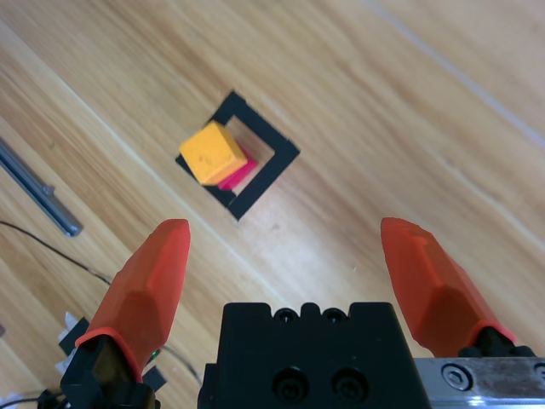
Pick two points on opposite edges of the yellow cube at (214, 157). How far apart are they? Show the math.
True size ≈ 4.5 cm
Edges: (197, 132), (226, 175)
Size in the image = √((226 - 197)² + (175 - 132)²) = 52 px
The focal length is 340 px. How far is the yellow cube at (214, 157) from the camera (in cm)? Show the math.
Distance from the camera = focal length · true size / size in the image = 340 · 4.5 / 52 = 29.4 cm
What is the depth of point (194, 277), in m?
0.384
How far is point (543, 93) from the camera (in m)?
0.306
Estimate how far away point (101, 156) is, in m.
0.400
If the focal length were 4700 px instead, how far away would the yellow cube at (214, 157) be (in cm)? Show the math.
Distance from the camera = focal length · true size / size in the image = 4700 · 4.5 / 52 = 406.7 cm
